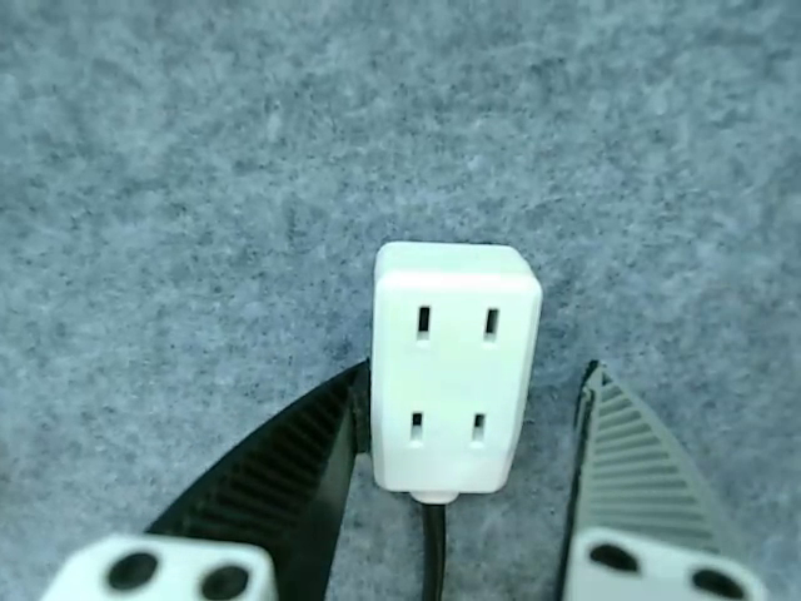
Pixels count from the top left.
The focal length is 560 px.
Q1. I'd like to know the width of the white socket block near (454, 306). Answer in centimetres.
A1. 3.0 cm wide.

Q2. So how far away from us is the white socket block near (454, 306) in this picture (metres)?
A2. It's roughly 0.101 m from the lens.

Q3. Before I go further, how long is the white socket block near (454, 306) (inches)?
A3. 2.2 in end to end.

